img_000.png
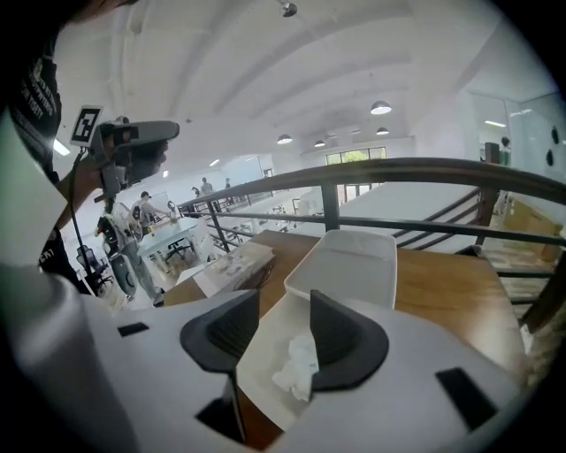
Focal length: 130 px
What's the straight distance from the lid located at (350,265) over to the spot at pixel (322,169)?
About 39.4 cm, straight-line.
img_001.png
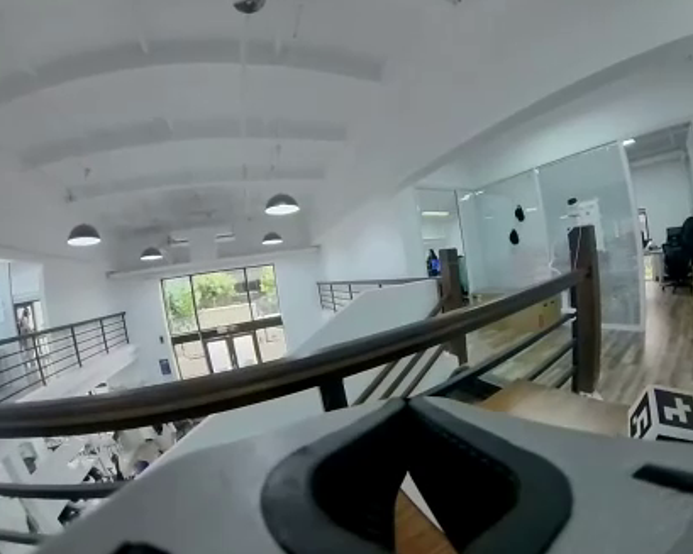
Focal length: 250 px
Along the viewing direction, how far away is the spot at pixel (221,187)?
The depth is 529.5 cm.
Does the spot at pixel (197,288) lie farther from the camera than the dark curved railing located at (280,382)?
Yes.
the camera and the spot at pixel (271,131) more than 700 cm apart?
No.
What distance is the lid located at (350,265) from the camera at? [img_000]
Roughly 26.6 cm.
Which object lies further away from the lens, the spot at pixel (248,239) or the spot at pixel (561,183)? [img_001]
I'd go with the spot at pixel (248,239).
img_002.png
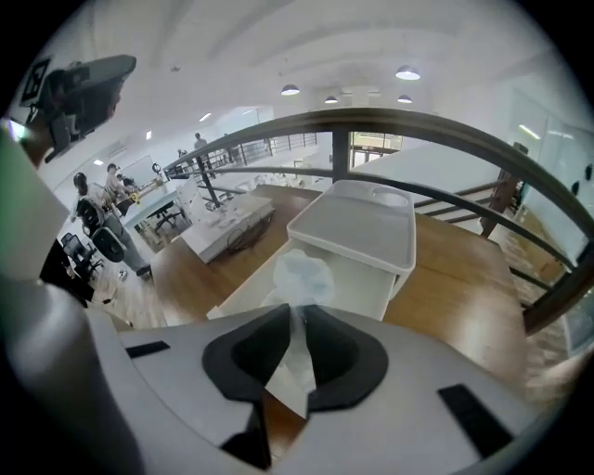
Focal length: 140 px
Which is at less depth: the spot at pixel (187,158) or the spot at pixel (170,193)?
The spot at pixel (170,193) sits closer.
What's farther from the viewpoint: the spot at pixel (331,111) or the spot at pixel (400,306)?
The spot at pixel (331,111), by depth.
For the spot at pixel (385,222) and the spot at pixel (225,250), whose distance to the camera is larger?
The spot at pixel (225,250) is further.
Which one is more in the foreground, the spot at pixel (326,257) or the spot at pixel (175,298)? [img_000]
Looks like the spot at pixel (326,257).
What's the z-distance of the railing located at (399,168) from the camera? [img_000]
It's 32.6 cm away.
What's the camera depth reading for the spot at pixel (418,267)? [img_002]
It's 23.2 cm away.
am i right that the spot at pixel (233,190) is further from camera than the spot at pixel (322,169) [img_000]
Yes.
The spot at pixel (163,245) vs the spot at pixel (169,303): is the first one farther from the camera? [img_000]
Yes.
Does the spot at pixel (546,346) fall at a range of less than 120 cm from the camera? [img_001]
No.
